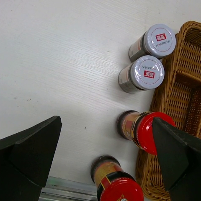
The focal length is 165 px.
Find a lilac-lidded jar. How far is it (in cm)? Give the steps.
Position in the image: (147, 72)
Edges: (134, 61), (148, 90)
Size in the image = sqrt((148 - 134)**2 + (90 - 61)**2) = 32 px
Real size ~ 5.5 cm
Depth = focal length * real size / size in the image = 165 * 5.5 / 32 = 28.4 cm
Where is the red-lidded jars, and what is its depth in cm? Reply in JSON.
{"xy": [118, 188], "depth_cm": 23.3}
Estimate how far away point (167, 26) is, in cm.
30.6
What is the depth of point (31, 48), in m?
0.334
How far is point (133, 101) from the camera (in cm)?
38.4
